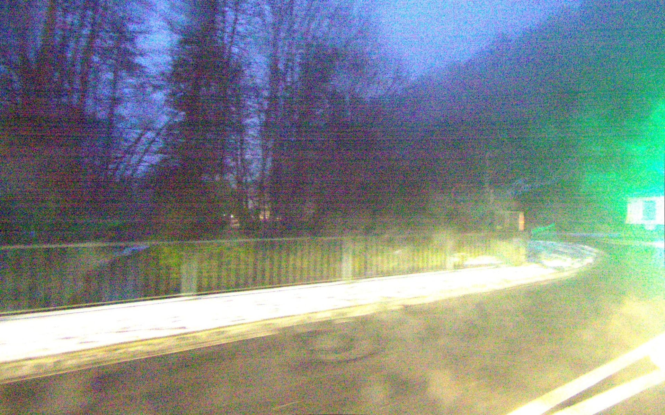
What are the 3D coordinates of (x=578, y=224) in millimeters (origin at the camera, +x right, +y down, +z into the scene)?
(33514, 1956, 46872)

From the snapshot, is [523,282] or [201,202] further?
[201,202]

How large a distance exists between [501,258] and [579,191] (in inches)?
1978

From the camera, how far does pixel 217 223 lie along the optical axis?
11858mm

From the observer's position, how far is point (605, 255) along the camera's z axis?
41.6 ft

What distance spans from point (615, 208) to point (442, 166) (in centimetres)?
4041

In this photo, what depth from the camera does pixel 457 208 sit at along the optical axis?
19.2 m

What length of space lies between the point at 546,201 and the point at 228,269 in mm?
50688

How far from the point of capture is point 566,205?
49.7 metres

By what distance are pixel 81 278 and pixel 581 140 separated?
64.8 metres

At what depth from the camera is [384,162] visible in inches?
635

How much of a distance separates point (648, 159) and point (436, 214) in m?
47.6

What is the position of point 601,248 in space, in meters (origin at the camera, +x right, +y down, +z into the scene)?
(12.03, 1.69, 15.41)

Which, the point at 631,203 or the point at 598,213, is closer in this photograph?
the point at 631,203

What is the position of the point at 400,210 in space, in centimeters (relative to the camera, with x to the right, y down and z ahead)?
(389, 5, 2024)

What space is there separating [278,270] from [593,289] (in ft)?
53.9

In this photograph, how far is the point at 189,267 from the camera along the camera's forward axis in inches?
444

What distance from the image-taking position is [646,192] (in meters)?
33.9

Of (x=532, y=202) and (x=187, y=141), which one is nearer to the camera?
(x=187, y=141)

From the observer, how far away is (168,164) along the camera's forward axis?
1604cm

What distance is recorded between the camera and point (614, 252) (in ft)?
47.4

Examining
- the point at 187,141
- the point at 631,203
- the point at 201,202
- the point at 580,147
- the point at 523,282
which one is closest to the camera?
the point at 523,282

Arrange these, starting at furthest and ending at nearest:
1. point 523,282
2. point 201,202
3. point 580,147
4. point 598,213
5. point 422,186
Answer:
point 580,147
point 598,213
point 422,186
point 201,202
point 523,282
